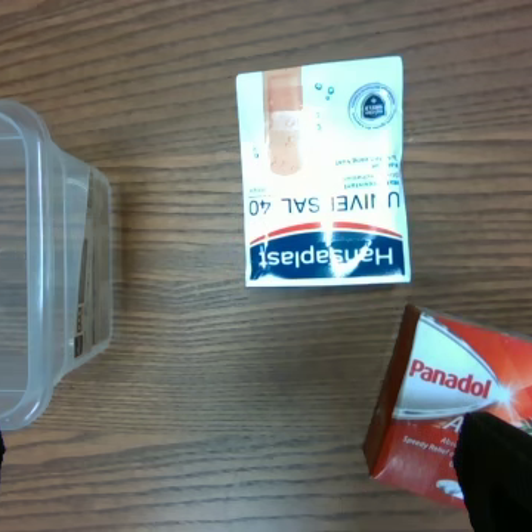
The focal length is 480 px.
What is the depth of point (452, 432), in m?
0.229
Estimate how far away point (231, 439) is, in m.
0.278
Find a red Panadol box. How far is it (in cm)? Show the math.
Position in the image: (467, 368)
Edge pixels: (437, 501), (490, 330)
Size in pixels = sqrt((490 - 437)^2 + (501 - 330)^2) = 179 px
True size: about 8.7 cm
Depth = focal length * true size / size in pixels = 480 * 8.7 / 179 = 23.3 cm
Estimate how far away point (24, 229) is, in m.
0.297
